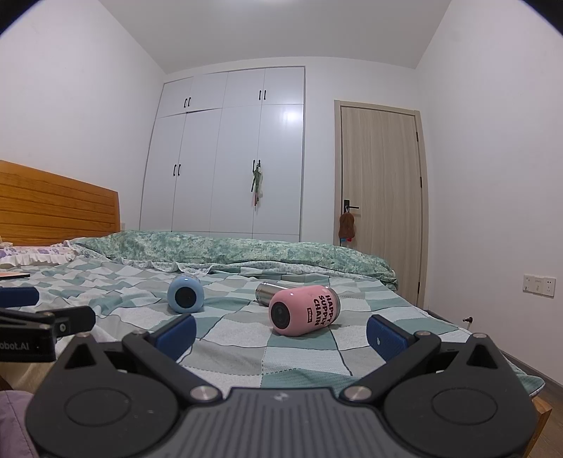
How far away does the surface at x=323, y=49 sit from the point where this was shot? Use cm. -> 212 cm
Does the surface at x=402, y=345 or the surface at x=133, y=214 sit farther from the camera? -> the surface at x=133, y=214
I want to know how far the surface at x=431, y=79 is from the camera. Use cm. -> 179 cm
What's the range from the camera to the surface at x=182, y=131? Use cm. -> 241 cm
Tell me the distance between the camera and the surface at x=283, y=296. Use cm. -> 41 cm
Guess how far the surface at x=246, y=232 is from the lens. Use cm. -> 233 cm
distance from the surface at x=133, y=214 to the surface at x=283, y=296? Use cm. -> 251 cm
